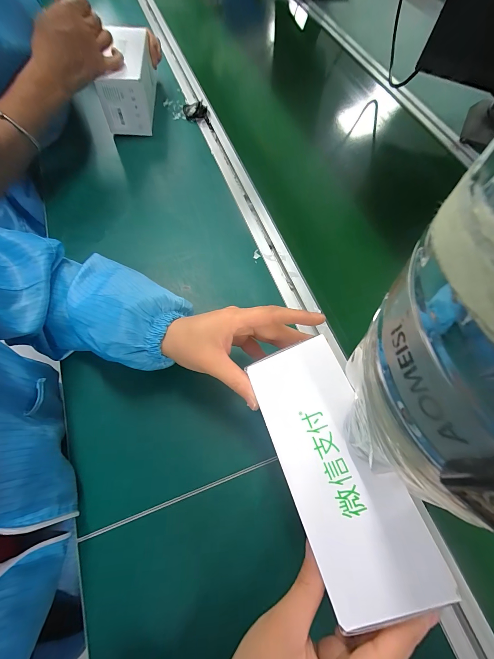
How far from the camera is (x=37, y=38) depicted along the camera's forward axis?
0.377 metres

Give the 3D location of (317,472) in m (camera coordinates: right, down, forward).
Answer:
(0.051, 0.104, 0.198)

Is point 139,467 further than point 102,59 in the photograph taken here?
No

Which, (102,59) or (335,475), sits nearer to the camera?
(335,475)

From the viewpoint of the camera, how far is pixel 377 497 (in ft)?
0.593

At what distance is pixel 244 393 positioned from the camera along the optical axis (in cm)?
23.8

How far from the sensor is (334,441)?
200 mm

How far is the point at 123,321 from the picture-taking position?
254mm

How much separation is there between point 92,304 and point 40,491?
16.5cm

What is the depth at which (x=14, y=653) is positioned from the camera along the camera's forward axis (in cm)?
18.0

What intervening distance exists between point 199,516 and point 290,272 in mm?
320

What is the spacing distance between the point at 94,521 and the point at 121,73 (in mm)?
632

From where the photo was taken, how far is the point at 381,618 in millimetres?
163

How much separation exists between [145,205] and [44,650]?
573 mm

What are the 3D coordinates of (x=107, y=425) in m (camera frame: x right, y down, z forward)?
(-0.166, 0.114, 0.321)

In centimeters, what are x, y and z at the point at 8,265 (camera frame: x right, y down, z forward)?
(-23.7, -6.3, 26.9)

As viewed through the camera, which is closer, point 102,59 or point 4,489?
point 4,489

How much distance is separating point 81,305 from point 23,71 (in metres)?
0.384

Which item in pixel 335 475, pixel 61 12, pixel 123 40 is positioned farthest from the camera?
pixel 123 40

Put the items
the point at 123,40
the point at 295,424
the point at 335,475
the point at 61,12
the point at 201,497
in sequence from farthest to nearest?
the point at 123,40
the point at 61,12
the point at 201,497
the point at 295,424
the point at 335,475

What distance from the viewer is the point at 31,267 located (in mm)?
277

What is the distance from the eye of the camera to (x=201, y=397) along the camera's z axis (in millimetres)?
326

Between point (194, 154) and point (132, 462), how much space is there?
0.516 m
